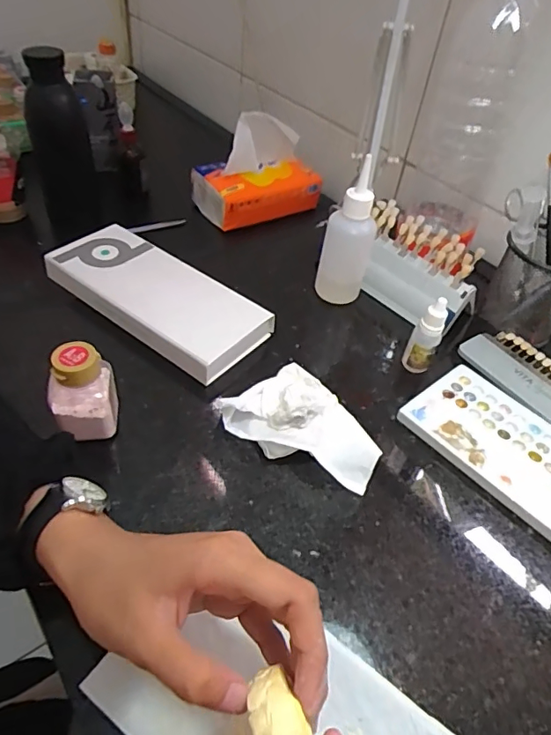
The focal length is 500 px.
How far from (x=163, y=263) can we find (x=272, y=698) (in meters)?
0.41

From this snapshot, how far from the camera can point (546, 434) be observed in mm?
416

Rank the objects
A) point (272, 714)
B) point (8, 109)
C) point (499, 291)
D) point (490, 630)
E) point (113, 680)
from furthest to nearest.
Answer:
point (8, 109)
point (499, 291)
point (490, 630)
point (113, 680)
point (272, 714)

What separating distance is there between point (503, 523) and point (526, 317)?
0.812 ft

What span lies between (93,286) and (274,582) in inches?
13.96

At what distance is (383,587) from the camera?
1.067ft

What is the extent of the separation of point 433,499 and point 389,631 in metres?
0.10

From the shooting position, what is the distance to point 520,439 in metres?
0.41

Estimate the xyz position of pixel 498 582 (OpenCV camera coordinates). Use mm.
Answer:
(147, 142, 331)

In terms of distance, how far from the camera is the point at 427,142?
560 millimetres

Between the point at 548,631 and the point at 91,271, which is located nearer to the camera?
the point at 548,631

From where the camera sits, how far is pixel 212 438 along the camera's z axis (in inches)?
15.41

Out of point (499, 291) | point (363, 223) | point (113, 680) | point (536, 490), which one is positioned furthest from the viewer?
point (499, 291)

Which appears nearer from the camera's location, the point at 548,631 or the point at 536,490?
the point at 548,631

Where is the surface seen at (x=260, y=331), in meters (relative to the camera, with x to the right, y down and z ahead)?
(-0.013, -0.033, 0.463)

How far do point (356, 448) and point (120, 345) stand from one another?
0.23 m

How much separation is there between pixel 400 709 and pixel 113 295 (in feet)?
1.26

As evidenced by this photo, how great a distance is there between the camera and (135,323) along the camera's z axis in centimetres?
44.9

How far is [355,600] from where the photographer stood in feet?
1.04

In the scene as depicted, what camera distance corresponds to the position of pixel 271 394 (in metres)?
0.40

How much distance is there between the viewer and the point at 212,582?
0.725 ft

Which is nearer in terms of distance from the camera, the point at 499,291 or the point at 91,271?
the point at 91,271

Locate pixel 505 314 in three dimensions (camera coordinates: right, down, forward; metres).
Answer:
(0.252, -0.058, 0.551)
